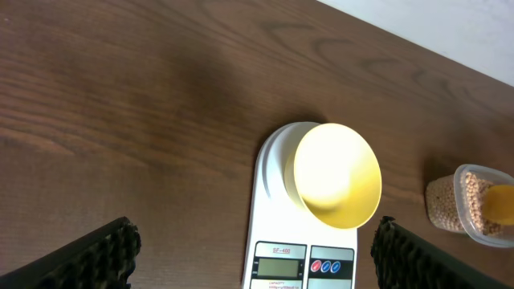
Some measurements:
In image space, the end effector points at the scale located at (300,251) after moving down.
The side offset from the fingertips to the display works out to 2 centimeters to the right.
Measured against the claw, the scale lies right.
